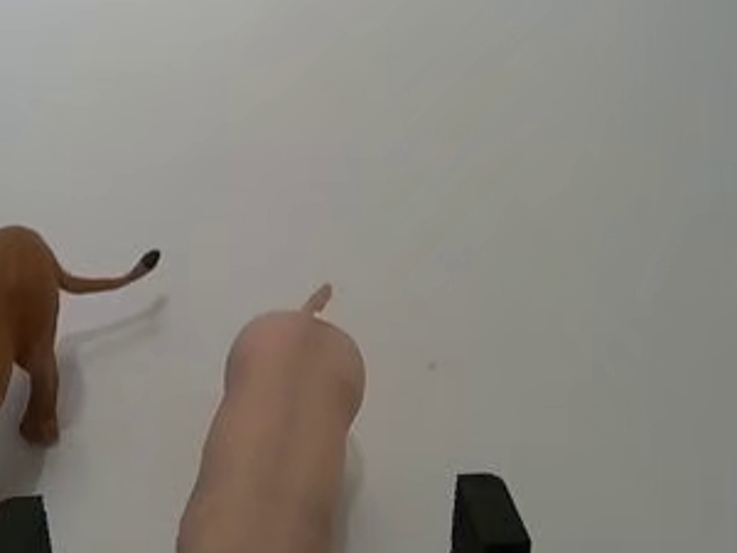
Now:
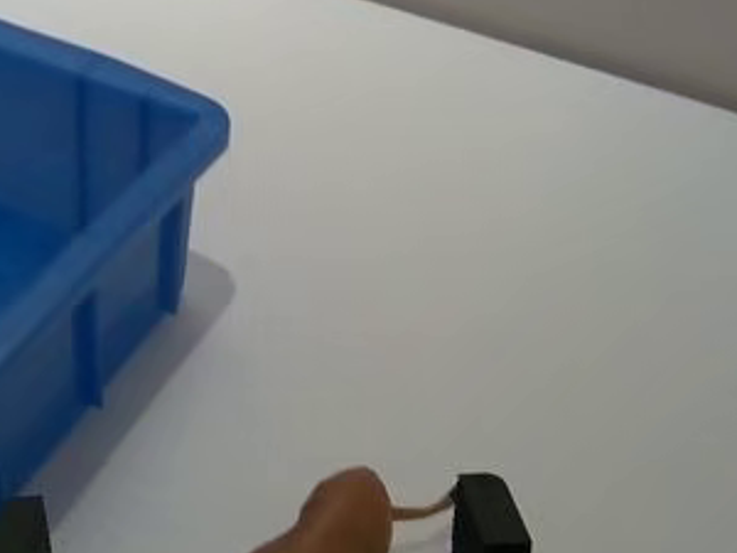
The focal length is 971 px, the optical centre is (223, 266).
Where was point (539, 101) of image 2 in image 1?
out of view
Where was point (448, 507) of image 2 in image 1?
[157, 284]
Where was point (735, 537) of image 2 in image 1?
[448, 272]
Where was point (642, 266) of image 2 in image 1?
[360, 46]
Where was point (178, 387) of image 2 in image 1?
out of view
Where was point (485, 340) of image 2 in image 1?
[199, 129]
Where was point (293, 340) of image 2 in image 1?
out of view
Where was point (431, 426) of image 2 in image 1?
[141, 213]
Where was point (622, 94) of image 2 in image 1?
out of view
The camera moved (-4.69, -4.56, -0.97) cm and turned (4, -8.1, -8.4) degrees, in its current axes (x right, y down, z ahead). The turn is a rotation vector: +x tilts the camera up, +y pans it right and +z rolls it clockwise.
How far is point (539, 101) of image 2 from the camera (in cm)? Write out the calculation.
In image 1: out of view, so can't triangulate
Depth by eye ≈ 44.7 cm
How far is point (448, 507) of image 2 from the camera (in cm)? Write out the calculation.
In image 1: (157, 284)
Lens distortion: small
With the camera's turn undone = (157, 284) rotated by (-4, 8.1, 8.4) degrees = (287, 352)
Shift in x = 287 - 448 = -161 px
Pixels from centre = 287 - 223 = 64 px
Depth = (focal length × move right - pixels from centre × move ahead) / shift = (971 × (-4.69) - 64 × (-0.97)) / (-161) = (-4553.99 - (-62.08)) / (-161) = -4491.91 / (-161) = 27.9 cm
